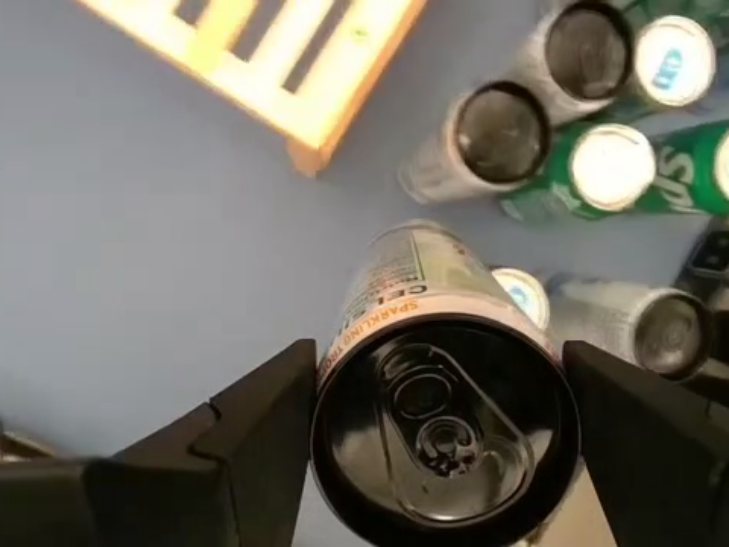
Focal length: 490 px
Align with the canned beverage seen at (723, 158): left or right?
Hmm, right.
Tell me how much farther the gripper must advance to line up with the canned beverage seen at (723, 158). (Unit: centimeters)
The canned beverage seen at (723, 158): 24.0 cm.
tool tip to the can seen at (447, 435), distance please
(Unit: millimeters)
Close to 17 mm.
